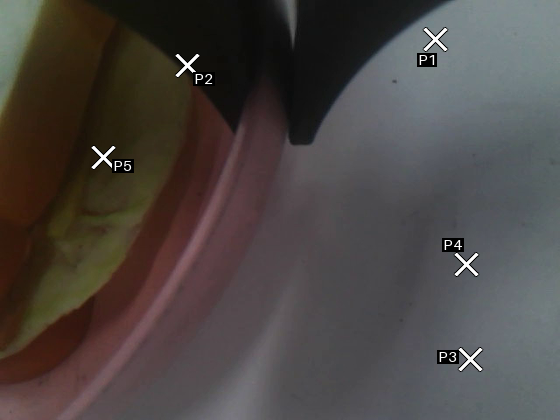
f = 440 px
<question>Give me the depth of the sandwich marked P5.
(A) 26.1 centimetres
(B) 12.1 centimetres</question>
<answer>B</answer>
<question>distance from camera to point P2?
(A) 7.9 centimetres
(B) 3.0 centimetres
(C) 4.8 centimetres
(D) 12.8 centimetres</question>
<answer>A</answer>
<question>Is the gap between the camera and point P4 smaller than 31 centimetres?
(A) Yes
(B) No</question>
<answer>A</answer>
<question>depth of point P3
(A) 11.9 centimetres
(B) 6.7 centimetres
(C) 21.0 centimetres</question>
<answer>A</answer>
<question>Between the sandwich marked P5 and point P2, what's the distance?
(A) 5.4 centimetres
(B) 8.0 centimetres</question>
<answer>A</answer>
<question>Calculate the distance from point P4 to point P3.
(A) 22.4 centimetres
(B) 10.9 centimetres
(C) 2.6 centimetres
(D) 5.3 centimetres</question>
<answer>C</answer>
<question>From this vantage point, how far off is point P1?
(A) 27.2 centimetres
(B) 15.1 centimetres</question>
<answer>B</answer>
